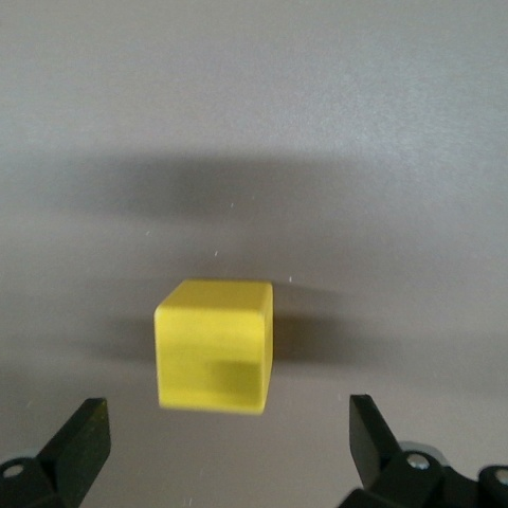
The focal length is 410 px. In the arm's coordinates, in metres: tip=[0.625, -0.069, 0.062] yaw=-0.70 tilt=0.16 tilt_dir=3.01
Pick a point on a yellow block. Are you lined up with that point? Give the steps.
Yellow block: pixel (213, 323)
Going straight down, the gripper lands at: (238, 377)
Gap right in the image ~ -0.011 m
Gap up in the image ~ 0.026 m
Image right, in the arm's axes = (cos(yaw), sin(yaw)) = (cos(-0.70), sin(-0.70)) = (0.765, -0.644)
Image up, in the arm's axes = (-sin(yaw), cos(yaw)) = (0.644, 0.765)
Move = gap right * image right + gap up * image up = -0.011 * (0.765, -0.644) + 0.026 * (0.644, 0.765) = (0.008, 0.027) m
Target = tip + move = (0.625, -0.069) + (0.008, 0.027) = (0.633, -0.042) m
Length of the move = sqrt(0.008**2 + 0.027**2) = 0.028 m
Lined up (within 0.02 m)? 0.028 >= 0.02, so no
